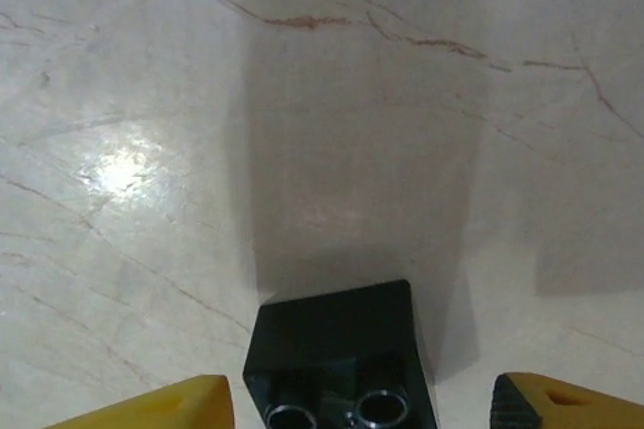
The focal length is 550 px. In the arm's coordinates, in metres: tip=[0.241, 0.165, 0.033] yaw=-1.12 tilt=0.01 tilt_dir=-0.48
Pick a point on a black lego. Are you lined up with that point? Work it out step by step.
Black lego: at (345, 387)
Where the gripper would land: (363, 400)
Offset right in the picture ≈ -0.003 m
Offset up in the picture ≈ -0.002 m
Picture right, in the arm's axes = (cos(yaw), sin(yaw)) = (cos(-1.12), sin(-1.12)) = (0.436, -0.900)
Picture up, in the arm's axes = (-sin(yaw), cos(yaw)) = (0.900, 0.436)
Move = offset right × picture right + offset up × picture up = -0.003 × (0.436, -0.900) + (-0.002) × (0.900, 0.436) = (-0.003, 0.002) m
Goal = tip + move = (0.241, 0.165) + (-0.003, 0.002) = (0.238, 0.167) m
Distance to move = √((-0.003)² + 0.002²) = 0.004 m
Lined up (within 0.02 m)? 0.004 < 0.02, so yes
